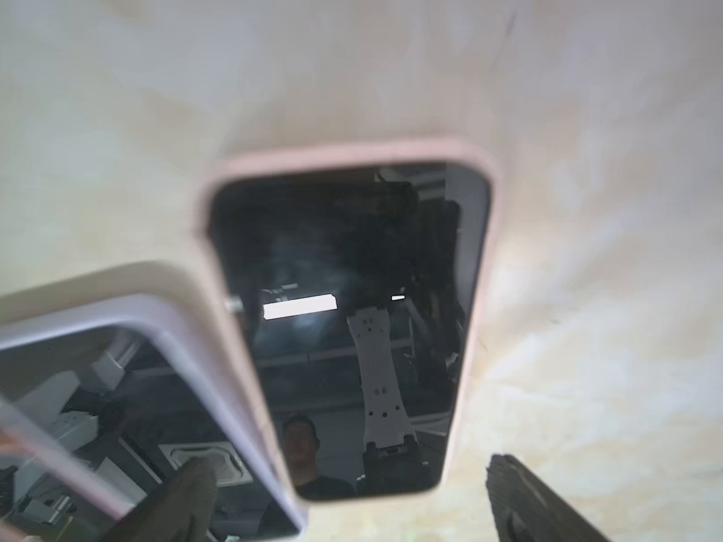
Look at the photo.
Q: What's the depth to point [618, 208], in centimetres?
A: 9 centimetres or so.
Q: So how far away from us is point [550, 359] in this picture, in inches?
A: It's about 5 inches away.
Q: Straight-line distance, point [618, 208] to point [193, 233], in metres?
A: It's about 0.13 metres.
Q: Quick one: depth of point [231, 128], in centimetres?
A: Roughly 8 centimetres from the viewpoint.
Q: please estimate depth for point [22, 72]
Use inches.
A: Approximately 3 inches.
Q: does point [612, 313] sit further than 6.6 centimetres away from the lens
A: Yes
